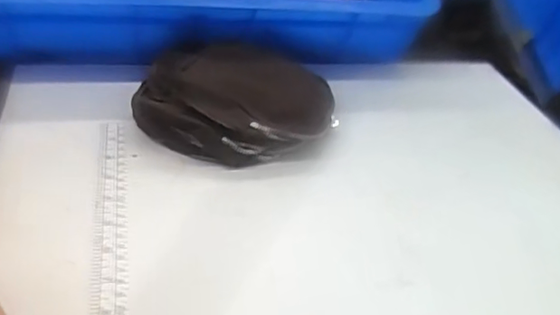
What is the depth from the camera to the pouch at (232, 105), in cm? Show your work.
Edges: (143, 80), (329, 129)
Actual size across the view ≈ 17.2 cm
Apparent size = √((329 - 143)² + (129 - 80)²) = 192 px
Focal length ≈ 570 px
Distance = focal length × actual size / apparent size = 570 × 17.2 / 192 = 51.1 cm
